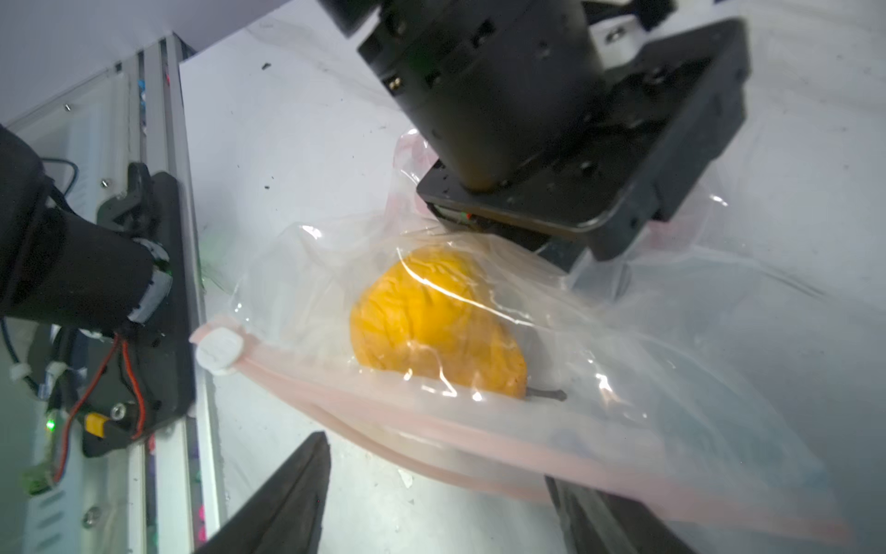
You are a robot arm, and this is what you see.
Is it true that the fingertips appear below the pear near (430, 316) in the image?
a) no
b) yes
b
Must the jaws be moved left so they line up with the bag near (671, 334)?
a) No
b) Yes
a
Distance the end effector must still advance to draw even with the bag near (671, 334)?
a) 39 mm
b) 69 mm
b
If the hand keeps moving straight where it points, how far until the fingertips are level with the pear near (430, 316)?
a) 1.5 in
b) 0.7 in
a
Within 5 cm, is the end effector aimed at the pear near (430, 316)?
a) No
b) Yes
b
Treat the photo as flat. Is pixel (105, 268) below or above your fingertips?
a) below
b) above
b
